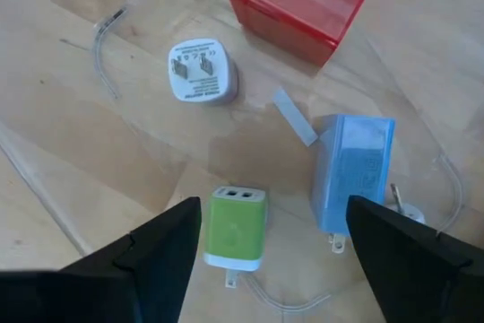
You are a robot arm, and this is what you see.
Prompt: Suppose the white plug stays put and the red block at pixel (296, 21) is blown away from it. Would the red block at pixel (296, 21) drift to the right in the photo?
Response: yes

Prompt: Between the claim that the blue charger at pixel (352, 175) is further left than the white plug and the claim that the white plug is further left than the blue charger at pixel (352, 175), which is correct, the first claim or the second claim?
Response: the second claim

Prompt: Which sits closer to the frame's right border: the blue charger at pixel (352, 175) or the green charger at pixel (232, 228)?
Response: the blue charger

